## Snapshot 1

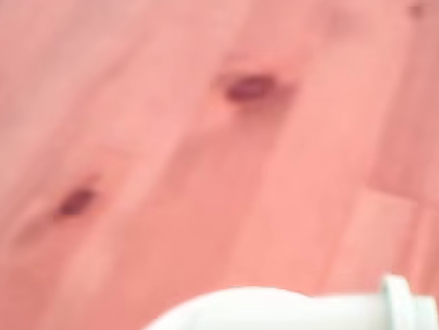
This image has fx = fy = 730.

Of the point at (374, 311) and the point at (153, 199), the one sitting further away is the point at (153, 199).
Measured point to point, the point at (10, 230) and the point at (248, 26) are 17.1 cm apart.
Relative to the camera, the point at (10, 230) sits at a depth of 33.0 cm.
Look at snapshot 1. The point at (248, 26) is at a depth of 41.1 cm.
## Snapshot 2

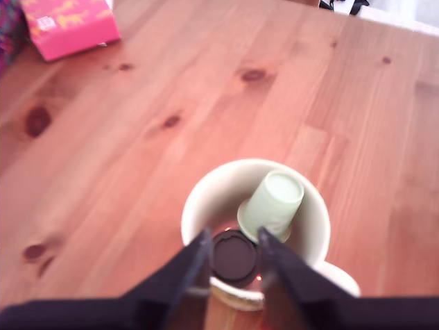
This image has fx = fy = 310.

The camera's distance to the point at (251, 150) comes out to 29.6 cm.
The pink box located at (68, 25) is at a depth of 34.6 cm.
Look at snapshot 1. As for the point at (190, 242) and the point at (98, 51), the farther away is the point at (98, 51).
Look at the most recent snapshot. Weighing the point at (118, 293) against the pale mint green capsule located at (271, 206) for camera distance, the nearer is the pale mint green capsule located at (271, 206).
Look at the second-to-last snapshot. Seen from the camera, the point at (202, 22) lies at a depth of 41.5 cm.
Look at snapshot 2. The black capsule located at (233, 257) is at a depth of 19.3 cm.
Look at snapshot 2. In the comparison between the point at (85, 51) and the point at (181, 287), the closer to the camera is the point at (181, 287).
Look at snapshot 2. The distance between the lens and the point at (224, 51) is 37.2 cm.
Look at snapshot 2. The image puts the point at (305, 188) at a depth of 18.6 cm.
